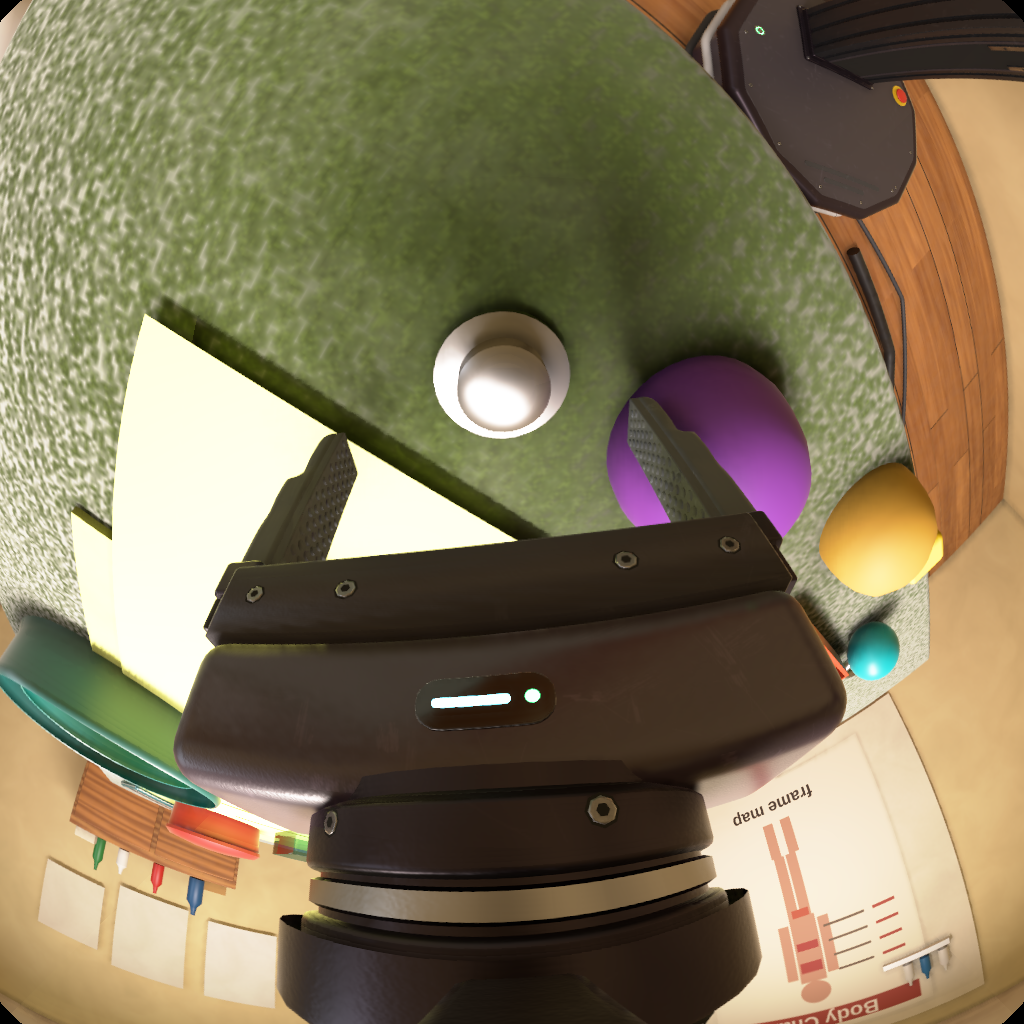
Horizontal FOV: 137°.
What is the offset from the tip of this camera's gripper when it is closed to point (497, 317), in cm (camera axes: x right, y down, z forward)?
(0.4, -4.5, -0.9)

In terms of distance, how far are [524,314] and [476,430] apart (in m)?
0.05

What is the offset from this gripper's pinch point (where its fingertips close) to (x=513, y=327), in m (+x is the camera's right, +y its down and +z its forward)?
(0.010, -0.041, -0.007)

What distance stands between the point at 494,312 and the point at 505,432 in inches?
2.08

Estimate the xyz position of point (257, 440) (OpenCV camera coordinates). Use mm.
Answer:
(-116, -32, 169)

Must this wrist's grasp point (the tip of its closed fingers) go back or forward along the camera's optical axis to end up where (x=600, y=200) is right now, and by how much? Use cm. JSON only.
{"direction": "back", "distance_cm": 3.1}

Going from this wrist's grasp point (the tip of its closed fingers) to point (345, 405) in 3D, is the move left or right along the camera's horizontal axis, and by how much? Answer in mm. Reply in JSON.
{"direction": "left", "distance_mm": 65}

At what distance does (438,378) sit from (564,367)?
2.02 inches

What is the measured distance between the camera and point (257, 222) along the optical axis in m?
0.12

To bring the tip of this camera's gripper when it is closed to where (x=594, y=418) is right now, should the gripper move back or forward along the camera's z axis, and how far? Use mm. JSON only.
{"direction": "forward", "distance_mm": 28}

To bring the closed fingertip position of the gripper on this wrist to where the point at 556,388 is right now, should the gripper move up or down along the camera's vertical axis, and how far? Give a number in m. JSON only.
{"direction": "up", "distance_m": 0.022}

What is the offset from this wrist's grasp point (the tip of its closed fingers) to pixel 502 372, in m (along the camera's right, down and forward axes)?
(0.006, -0.021, -0.011)

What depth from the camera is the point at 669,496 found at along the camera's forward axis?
4.91 inches

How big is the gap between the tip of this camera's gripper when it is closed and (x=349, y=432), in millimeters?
70

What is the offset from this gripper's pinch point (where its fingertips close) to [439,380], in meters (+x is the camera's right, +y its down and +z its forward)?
(-0.020, -0.024, 0.006)

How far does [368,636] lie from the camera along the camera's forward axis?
0.213 ft

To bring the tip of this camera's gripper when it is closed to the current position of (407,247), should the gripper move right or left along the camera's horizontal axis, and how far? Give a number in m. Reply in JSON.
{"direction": "left", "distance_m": 0.030}

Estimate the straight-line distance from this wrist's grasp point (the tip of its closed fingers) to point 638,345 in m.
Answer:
0.08

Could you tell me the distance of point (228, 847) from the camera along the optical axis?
31.06 inches

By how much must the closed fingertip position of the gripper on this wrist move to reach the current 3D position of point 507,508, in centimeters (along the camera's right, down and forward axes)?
(0.7, 2.8, 5.7)
